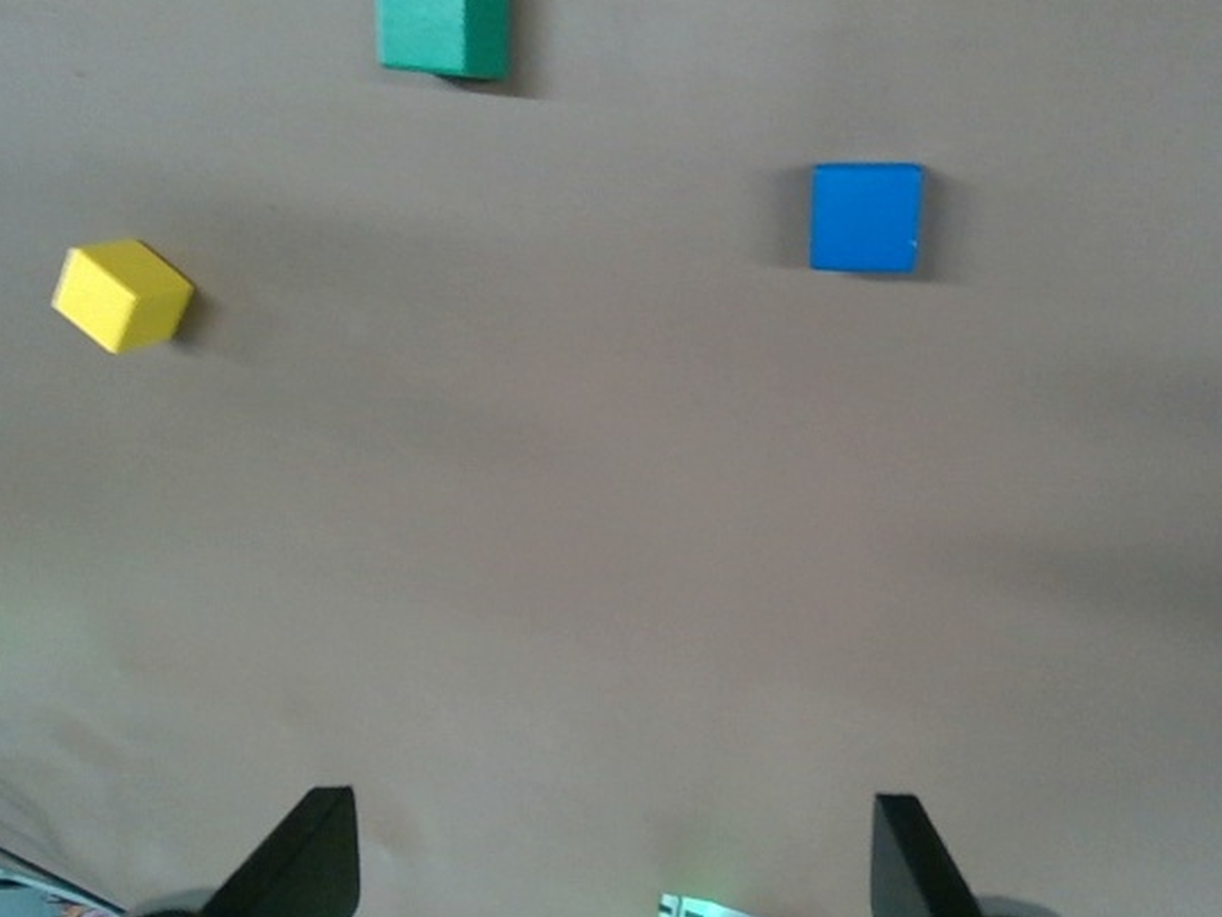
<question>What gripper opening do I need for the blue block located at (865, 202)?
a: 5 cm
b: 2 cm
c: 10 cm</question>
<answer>a</answer>
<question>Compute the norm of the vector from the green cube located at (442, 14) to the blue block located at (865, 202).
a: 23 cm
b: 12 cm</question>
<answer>a</answer>
